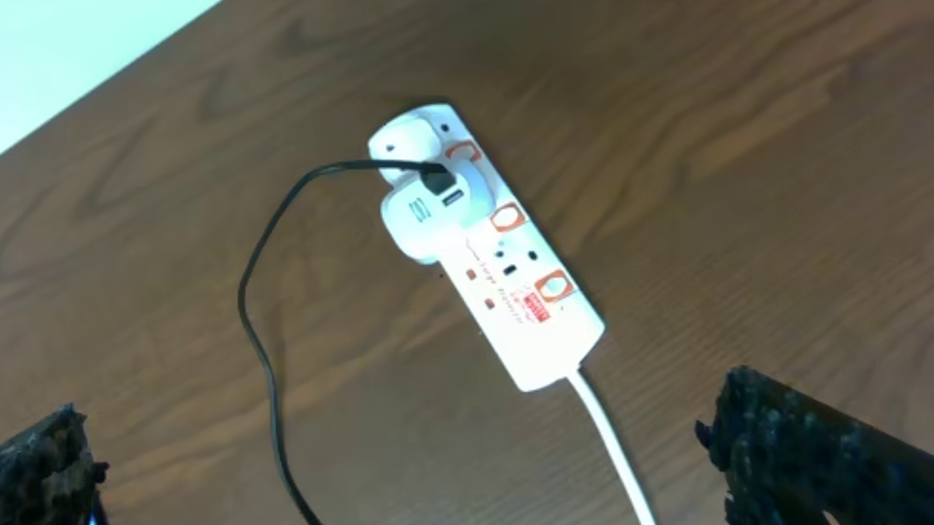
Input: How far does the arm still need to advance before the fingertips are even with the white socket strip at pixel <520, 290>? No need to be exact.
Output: 0.27 meters.
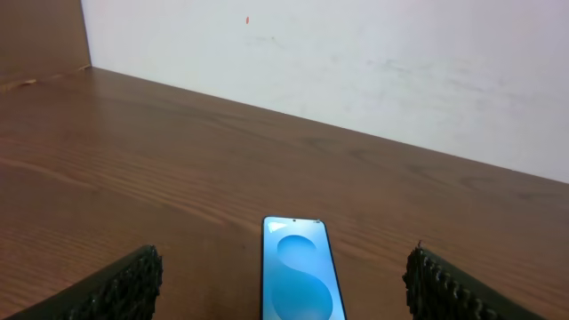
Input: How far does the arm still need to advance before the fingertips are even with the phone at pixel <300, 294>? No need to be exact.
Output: 0.11 meters.
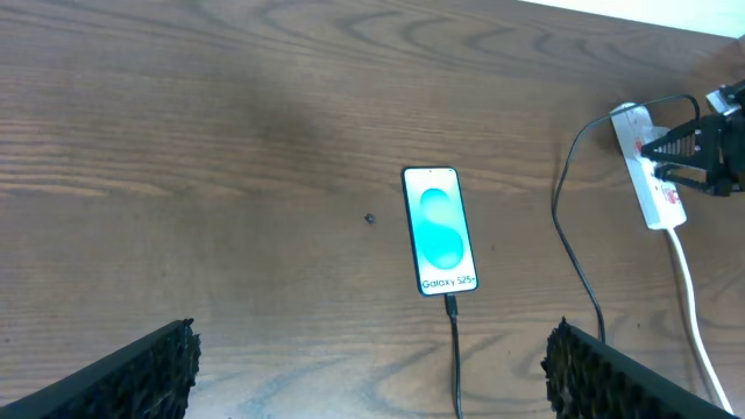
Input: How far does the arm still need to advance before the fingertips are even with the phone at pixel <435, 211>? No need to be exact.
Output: 0.35 meters.
